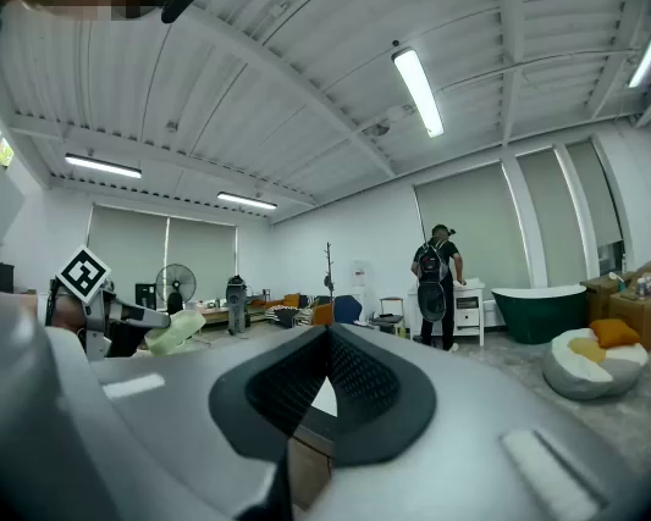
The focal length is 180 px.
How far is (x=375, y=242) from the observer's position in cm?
344.3

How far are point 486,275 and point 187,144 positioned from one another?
15.544ft

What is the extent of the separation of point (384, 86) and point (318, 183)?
2.247 metres

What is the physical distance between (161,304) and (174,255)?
1.148 m

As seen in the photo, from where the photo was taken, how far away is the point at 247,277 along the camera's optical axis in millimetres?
4738

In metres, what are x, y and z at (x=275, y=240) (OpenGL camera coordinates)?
(-1.481, 0.560, -5.322)

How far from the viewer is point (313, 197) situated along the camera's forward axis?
4027 millimetres

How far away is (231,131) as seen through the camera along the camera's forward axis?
5.827 ft

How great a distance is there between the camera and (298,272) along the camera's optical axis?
184.92 inches

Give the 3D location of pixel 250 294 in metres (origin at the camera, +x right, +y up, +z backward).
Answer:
(-1.993, -0.951, -4.807)

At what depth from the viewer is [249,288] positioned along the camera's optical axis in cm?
477.6

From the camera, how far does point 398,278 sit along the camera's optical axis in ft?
10.333

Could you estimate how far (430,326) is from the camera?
2148 mm

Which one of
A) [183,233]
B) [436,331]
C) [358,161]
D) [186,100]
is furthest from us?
[183,233]

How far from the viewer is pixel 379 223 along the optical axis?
3397 mm

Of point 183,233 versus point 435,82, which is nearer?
point 435,82

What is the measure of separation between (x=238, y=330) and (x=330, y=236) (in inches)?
111.03

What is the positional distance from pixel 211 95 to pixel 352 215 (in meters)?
3.125

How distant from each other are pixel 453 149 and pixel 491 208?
111.0 cm

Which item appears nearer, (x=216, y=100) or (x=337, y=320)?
(x=216, y=100)

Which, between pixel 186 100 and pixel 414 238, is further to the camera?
pixel 414 238

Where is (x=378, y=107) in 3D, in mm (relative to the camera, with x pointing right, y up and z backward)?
(609, 1712, -1630)

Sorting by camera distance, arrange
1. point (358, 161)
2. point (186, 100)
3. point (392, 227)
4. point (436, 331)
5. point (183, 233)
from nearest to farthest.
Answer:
1. point (186, 100)
2. point (436, 331)
3. point (358, 161)
4. point (392, 227)
5. point (183, 233)
